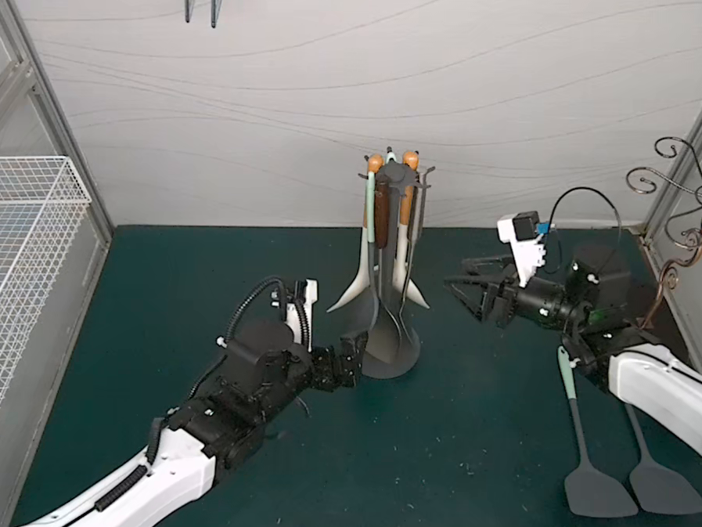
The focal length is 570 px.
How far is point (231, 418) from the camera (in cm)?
60.7
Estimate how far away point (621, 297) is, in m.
0.667
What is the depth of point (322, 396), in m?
0.720
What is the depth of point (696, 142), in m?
1.076
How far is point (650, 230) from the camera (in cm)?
124.7
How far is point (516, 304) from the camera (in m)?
0.751
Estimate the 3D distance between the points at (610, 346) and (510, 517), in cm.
35.4
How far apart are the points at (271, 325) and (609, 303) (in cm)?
39.3
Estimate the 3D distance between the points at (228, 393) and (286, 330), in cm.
9.1
